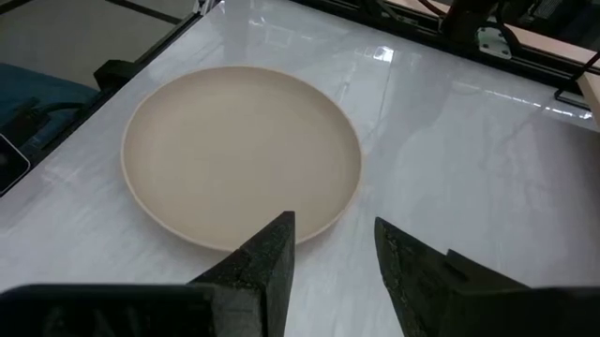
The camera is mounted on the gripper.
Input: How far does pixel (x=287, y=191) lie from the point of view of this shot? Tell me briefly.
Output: Roughly 25.8 cm.
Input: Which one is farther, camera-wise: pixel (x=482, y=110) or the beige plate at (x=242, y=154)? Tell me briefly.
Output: I'd go with pixel (x=482, y=110).
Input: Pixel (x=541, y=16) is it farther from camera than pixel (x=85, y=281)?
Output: yes
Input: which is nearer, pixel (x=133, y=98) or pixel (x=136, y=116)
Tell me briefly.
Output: It looks like pixel (x=136, y=116) is nearer.
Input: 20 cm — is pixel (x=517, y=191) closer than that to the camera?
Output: no
